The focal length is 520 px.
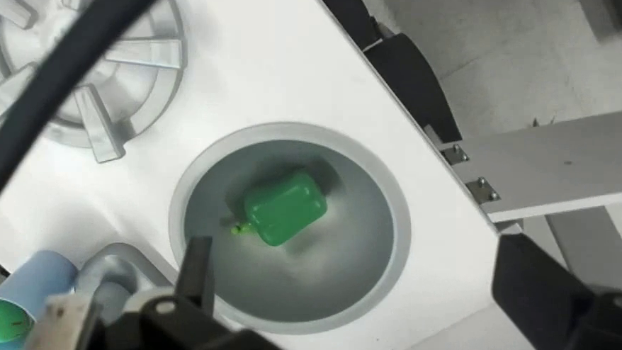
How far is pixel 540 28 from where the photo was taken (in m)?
1.176

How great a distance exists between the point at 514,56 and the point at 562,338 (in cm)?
117.3

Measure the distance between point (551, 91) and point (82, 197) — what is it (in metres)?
1.134

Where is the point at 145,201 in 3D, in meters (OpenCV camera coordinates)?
(-0.114, 0.018, 0.348)

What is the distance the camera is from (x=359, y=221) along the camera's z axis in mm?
354

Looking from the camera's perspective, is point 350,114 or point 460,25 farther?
point 460,25

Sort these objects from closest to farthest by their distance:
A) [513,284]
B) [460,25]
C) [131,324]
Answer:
[131,324] → [513,284] → [460,25]

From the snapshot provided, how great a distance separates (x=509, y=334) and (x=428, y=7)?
95.3 cm

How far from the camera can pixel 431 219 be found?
1.134 feet

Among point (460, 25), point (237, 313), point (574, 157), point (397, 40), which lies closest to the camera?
point (237, 313)

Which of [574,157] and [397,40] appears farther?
[397,40]

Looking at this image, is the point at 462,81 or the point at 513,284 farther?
the point at 462,81

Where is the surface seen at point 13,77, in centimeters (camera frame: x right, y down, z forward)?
(-17.4, -5.7, 29.3)

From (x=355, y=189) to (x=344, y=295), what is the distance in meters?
0.082

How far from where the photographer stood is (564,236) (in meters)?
0.626

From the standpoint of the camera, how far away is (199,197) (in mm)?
344

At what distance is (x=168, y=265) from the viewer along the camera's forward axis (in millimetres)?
365

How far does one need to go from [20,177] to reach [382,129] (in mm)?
246

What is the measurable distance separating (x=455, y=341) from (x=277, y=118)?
19.8 cm

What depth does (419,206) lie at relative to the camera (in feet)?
1.124

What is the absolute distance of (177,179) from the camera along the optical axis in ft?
1.121

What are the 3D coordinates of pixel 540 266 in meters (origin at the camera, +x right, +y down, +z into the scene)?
(0.060, 0.024, 0.142)

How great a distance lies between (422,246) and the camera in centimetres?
35.3
